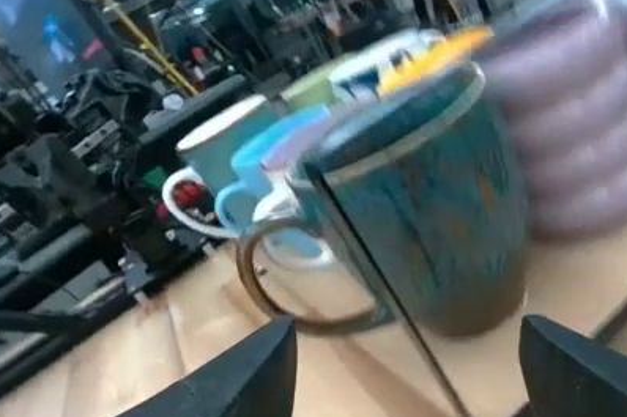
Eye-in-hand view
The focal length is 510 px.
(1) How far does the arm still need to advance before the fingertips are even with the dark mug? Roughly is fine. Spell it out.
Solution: eleven centimetres
